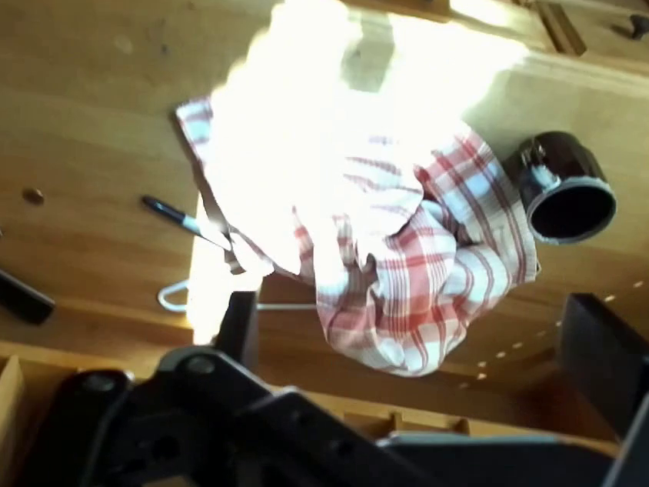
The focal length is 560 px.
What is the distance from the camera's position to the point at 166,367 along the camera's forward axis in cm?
11.5

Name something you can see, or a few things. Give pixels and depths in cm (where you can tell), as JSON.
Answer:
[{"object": "crumpled red-and-white cloth", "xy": [418, 271], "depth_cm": 52.6}, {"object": "white hanger", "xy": [174, 295]}, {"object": "cup", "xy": [561, 161], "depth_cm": 48.2}, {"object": "marker", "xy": [172, 215], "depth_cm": 63.8}]

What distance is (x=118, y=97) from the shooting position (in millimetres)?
537

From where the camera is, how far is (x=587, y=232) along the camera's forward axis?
51.9 cm

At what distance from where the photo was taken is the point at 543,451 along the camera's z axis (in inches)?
3.73

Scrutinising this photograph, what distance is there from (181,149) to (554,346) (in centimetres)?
56.7

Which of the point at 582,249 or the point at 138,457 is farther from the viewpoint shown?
the point at 582,249

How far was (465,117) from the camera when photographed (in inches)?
21.17

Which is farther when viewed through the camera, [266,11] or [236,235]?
[236,235]

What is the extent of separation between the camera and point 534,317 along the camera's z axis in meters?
0.75

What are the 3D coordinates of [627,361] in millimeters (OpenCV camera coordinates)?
(68, 27, 130)

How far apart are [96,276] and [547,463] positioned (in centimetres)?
72.0

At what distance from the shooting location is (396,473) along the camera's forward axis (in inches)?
3.03

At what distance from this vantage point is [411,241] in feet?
1.77

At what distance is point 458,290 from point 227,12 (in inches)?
13.33

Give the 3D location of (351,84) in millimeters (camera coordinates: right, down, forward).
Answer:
(24, -145, 518)

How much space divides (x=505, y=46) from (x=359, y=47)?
0.12 metres

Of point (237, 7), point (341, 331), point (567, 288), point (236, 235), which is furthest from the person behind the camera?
point (567, 288)
